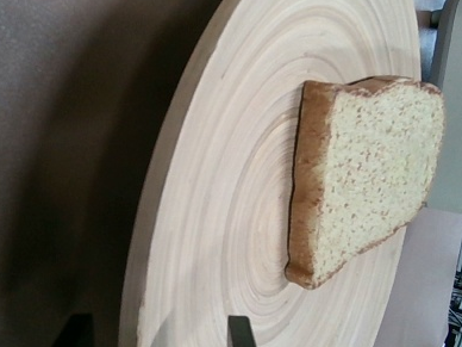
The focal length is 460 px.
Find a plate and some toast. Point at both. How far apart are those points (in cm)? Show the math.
Plate: at (220, 191), depth ≈ 19.1 cm
Toast: at (363, 179), depth ≈ 26.4 cm
Offset in the image plane ≈ 8.7 cm
Depth offset = 26.4 - 19.1 = 7.3 cm
Total distance = √(offset in the image plane² + depth offset²) = √(8.7² + 7.3²) = 11.4 cm
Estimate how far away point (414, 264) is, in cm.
67.1
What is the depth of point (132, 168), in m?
0.17
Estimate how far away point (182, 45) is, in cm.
18.3
